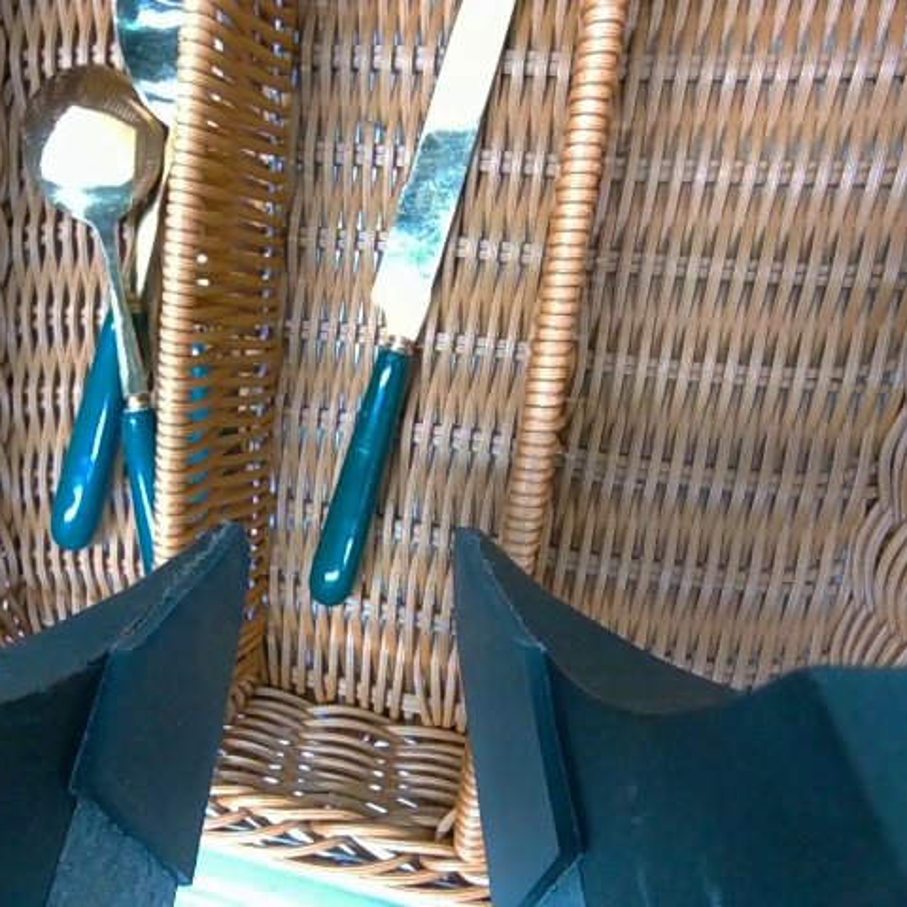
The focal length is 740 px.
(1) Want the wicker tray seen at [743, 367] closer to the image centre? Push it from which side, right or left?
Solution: Right
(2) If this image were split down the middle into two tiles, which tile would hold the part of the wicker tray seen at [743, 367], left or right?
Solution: Right
